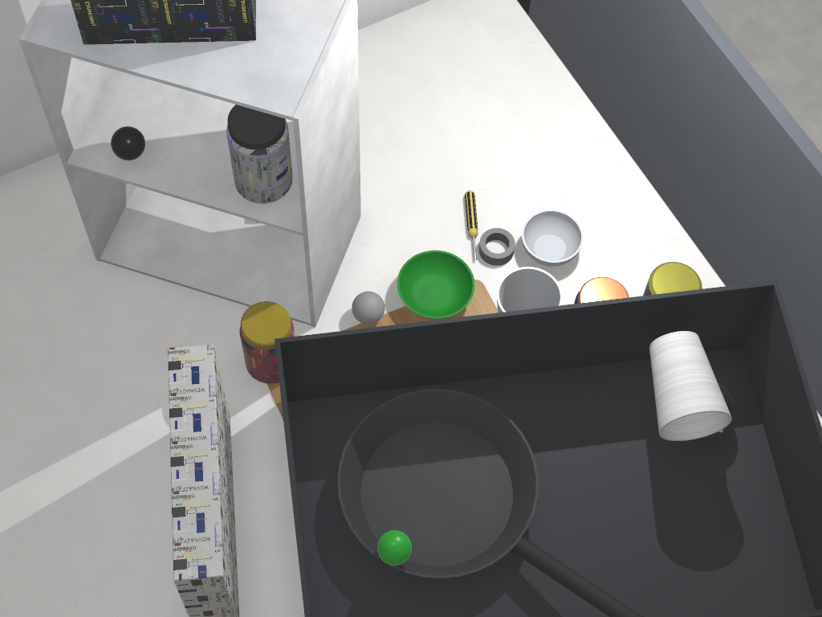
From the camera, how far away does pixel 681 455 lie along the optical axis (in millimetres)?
1747

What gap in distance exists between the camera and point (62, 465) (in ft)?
5.669

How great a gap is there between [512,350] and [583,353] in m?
0.100

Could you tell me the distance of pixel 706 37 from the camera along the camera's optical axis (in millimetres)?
1811

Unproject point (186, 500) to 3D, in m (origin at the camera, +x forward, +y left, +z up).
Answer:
(1.492, 0.238, -0.204)

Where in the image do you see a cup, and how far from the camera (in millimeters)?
[685,389], 1629 millimeters

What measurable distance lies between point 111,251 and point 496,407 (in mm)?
557

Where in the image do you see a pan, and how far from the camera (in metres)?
(449, 489), 1.715 metres

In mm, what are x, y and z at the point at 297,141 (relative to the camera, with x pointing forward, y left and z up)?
(1457, 118, 173)

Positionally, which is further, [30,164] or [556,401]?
[30,164]

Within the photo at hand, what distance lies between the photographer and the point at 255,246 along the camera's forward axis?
1873mm

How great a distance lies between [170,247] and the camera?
1870 mm

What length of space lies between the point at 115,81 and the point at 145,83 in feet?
0.123

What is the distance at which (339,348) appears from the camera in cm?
165.6

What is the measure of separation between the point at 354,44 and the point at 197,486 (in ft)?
1.689

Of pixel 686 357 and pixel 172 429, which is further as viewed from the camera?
pixel 686 357

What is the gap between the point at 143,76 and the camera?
1446 millimetres

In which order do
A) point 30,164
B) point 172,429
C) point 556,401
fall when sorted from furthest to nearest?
point 30,164 > point 556,401 > point 172,429

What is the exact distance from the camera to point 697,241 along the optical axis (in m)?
2.082
